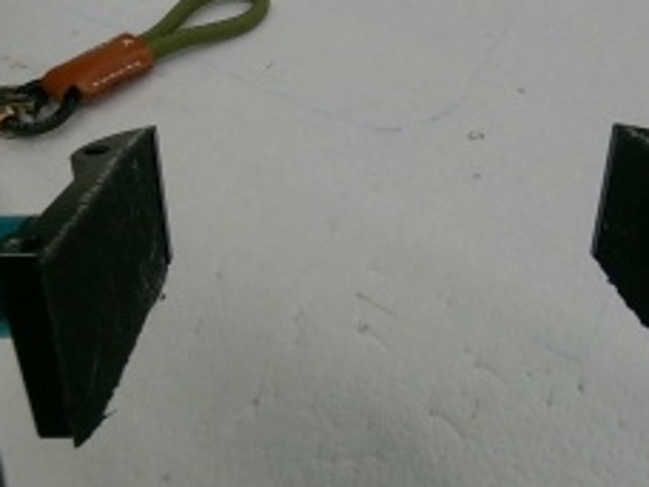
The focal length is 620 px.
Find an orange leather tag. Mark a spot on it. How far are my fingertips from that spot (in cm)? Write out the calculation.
Where the fingertips would meet: at (381, 234), depth ≈ 11.2 cm
Orange leather tag: at (112, 64), depth ≈ 23.2 cm
Forward = object depth − fingertip depth = 23.2 − 11.2 = 12.0 cm
Right of the fingertips ≈ -9.1 cm
Down from the fingertips ≈ -5.7 cm
Total distance = √(forward² + right² + down²) = √(12.0² + (-9.1)² + (-5.7)²) = 16.1 cm
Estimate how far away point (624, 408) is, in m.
0.159
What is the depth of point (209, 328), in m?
0.172
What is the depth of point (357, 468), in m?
0.149
